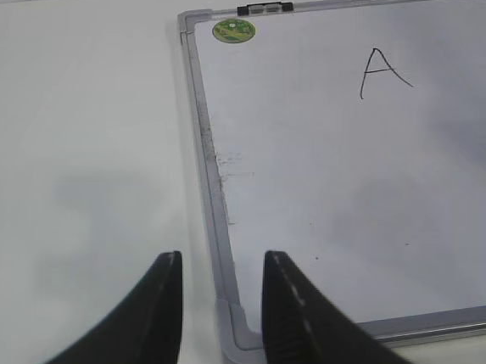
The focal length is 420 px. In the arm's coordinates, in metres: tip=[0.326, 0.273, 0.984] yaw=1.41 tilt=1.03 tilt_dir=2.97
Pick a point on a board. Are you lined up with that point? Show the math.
Board: pixel (342, 122)
Spot straight below the gripper: below the image
Error right in the image: about 0.133 m
Error up in the image: about 0.267 m
Image right, in the arm's axes = (cos(yaw), sin(yaw)) = (cos(1.41), sin(1.41)) = (0.160, 0.987)
Image up, in the arm's axes = (-sin(yaw), cos(yaw)) = (-0.987, 0.160)
Move = error right * image right + error up * image up = 0.133 * (0.160, 0.987) + 0.267 * (-0.987, 0.160) = (-0.242, 0.174) m
New position = tip + move = (0.326, 0.273) + (-0.242, 0.174) = (0.084, 0.447) m
Distance to move = sqrt((-0.242)^2 + 0.174^2) = 0.298 m
Lined up (within 0.02 m)? 0.298 >= 0.02, so no
